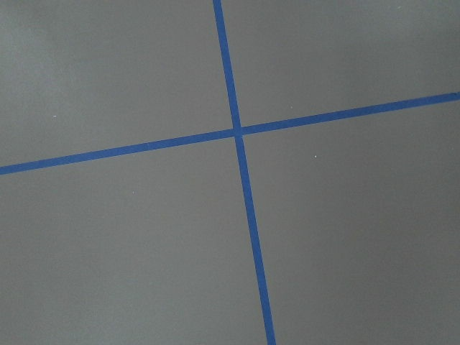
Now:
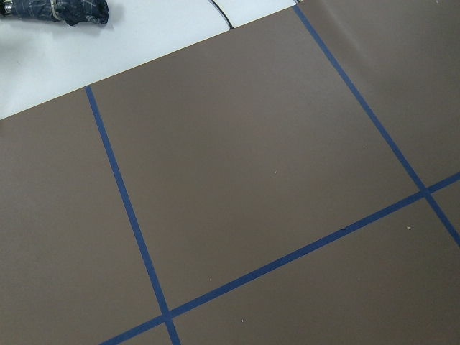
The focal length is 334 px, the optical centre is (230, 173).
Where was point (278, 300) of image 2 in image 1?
[358, 146]
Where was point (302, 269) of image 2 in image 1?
[395, 123]
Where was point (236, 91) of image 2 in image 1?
out of view
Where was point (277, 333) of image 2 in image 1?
[347, 177]
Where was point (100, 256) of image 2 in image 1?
[178, 52]
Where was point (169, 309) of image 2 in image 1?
[242, 126]
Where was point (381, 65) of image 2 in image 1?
out of view
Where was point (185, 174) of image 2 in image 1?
out of view
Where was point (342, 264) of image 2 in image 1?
[440, 130]
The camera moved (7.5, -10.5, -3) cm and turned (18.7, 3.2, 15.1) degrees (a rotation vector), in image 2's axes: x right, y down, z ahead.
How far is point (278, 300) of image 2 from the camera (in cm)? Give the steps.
In image 1: (358, 146)
Lens distortion: small
With the camera's turn undone = (358, 146) rotated by (-18.7, -3.2, -15.1) degrees = (341, 225)
Parallax in y = 225 - 300 = -75 px
Pixels from centre = 225 - 173 = 52 px
Depth = (focal length * move down - pixels from centre * move ahead) / parallax = (334 * (-10.5) - 52 * (-3)) / (-75) = (-3507 - (-156)) / (-75) = -3351 / (-75) = 44.7 cm
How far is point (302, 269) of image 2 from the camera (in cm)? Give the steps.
In image 1: (395, 123)
Lens distortion: small
With the camera's turn undone = (395, 123) rotated by (-18.7, -3.2, -15.1) degrees = (366, 194)
Parallax in y = 194 - 269 = -75 px
Pixels from centre = 194 - 173 = 21 px
Depth = (focal length * move down - pixels from centre * move ahead) / parallax = (334 * (-10.5) - 21 * (-3)) / (-75) = (-3507 - (-63)) / (-75) = -3444 / (-75) = 45.9 cm
